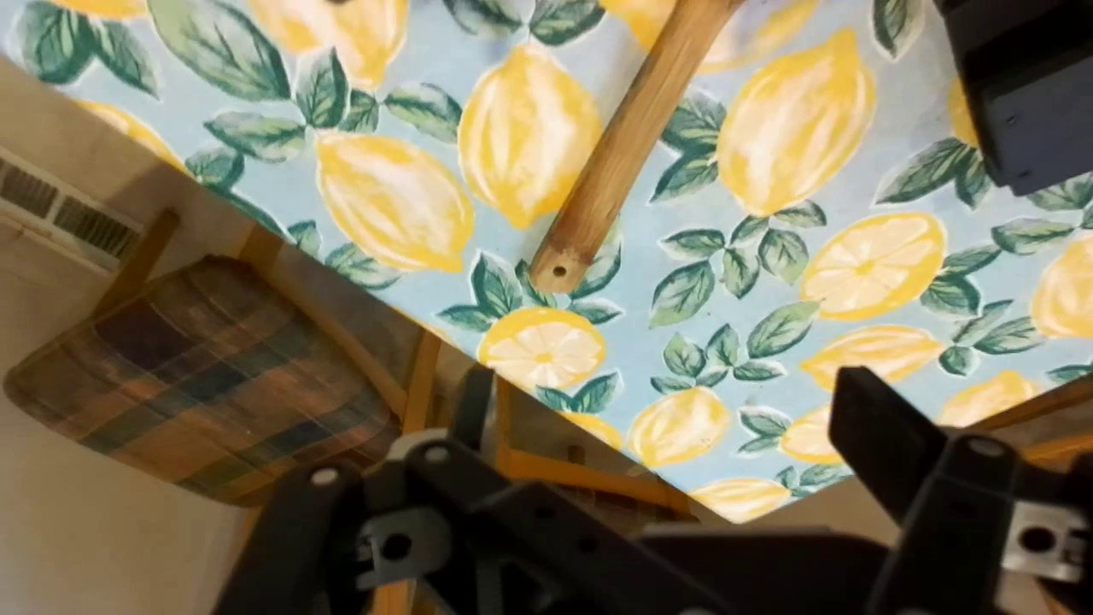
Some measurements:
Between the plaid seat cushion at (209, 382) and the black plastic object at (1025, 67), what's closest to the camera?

That's the black plastic object.

